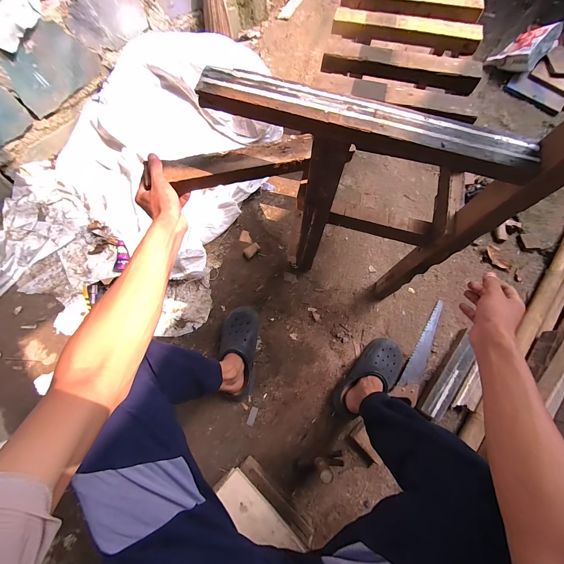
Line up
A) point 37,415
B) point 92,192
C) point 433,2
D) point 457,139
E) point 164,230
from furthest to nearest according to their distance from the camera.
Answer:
point 92,192 → point 433,2 → point 164,230 → point 457,139 → point 37,415

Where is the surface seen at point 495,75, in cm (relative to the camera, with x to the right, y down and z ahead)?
(92.9, -89.9, 114.8)

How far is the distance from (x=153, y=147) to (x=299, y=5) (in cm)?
108.7

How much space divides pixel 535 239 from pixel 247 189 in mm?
1041

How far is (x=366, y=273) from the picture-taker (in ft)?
2.989

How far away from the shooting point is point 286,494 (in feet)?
2.407

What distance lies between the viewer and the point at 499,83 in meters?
1.140

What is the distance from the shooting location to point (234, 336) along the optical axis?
81.1 cm

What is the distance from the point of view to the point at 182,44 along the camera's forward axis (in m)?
0.998

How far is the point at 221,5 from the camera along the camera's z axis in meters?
1.061

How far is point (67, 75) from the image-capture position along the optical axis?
91.0cm

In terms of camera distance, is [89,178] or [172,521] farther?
[89,178]

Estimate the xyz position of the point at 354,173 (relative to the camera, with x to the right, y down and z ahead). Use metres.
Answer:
(0.281, -0.424, 1.026)

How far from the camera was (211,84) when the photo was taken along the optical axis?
36.5cm

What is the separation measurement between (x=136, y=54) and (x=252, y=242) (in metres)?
0.804

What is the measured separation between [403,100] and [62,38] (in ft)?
3.556

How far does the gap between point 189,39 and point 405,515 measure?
1.531 m

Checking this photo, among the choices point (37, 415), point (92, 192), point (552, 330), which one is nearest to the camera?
point (37, 415)

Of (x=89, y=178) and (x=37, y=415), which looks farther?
(x=89, y=178)

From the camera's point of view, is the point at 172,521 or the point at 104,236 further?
the point at 104,236

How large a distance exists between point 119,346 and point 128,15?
125.9 centimetres

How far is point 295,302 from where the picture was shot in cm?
89.0

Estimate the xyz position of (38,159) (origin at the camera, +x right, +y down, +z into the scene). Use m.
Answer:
(-0.899, -0.451, 0.972)
